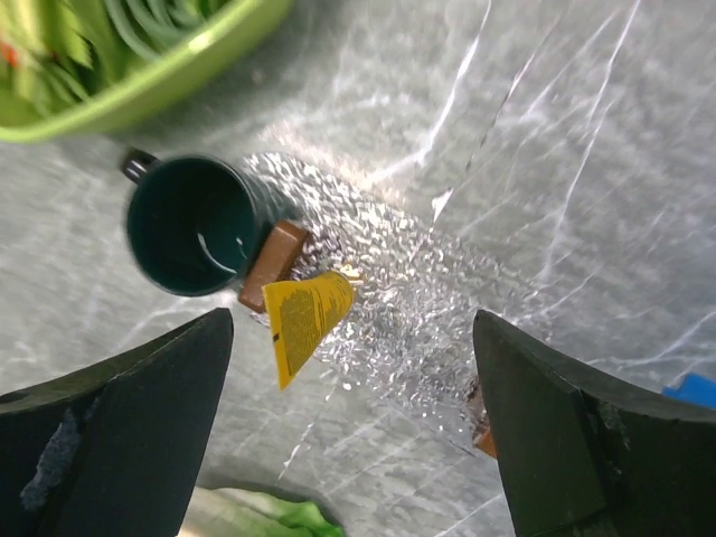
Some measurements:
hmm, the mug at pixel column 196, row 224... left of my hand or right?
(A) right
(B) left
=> (B) left
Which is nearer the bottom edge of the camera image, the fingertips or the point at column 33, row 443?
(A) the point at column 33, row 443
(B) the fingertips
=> (A) the point at column 33, row 443
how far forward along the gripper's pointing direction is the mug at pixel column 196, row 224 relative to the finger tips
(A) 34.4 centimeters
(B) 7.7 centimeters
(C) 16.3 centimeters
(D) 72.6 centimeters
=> (C) 16.3 centimeters
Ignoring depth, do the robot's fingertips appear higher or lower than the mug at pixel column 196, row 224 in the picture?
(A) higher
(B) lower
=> (B) lower
